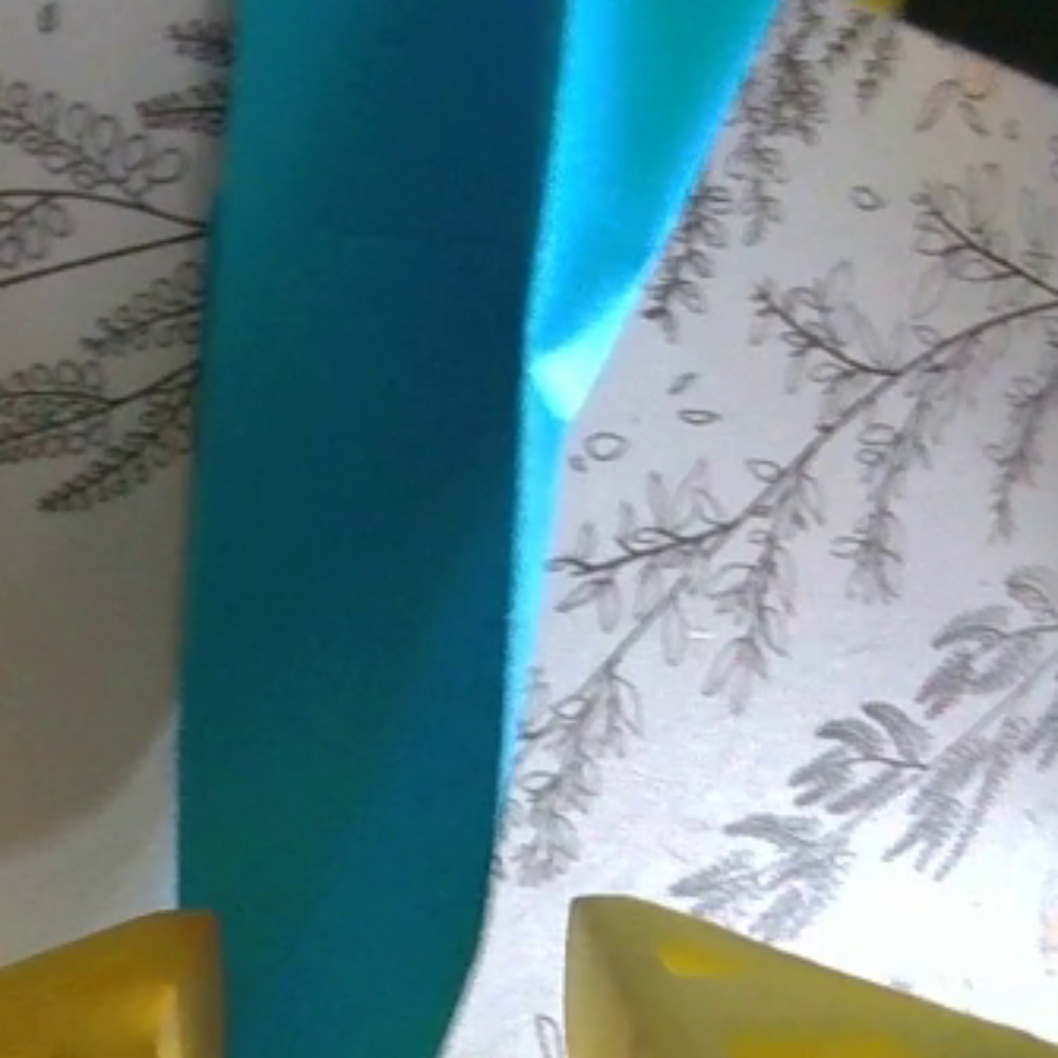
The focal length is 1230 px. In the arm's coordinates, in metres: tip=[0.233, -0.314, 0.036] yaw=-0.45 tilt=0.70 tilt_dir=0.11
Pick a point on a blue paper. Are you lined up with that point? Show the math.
Blue paper: at (494, 52)
Where the gripper would land if lowered vertically: (314, 911)
Gap right in the image ~ 0.014 m
Gap up in the image ~ 0.070 m
Image right, in the arm's axes = (cos(yaw), sin(yaw)) = (cos(-0.45), sin(-0.45)) = (0.900, -0.435)
Image up, in the arm's axes = (-sin(yaw), cos(yaw)) = (0.435, 0.900)
Move = gap right * image right + gap up * image up = 0.014 * (0.900, -0.435) + 0.070 * (0.435, 0.900) = (0.043, 0.057) m
Goal = tip + move = (0.233, -0.314) + (0.043, 0.057) = (0.276, -0.257) m
Length of the move = sqrt(0.043**2 + 0.057**2) = 0.071 m
Lined up (within 0.02 m)? 0.071 >= 0.02, so no
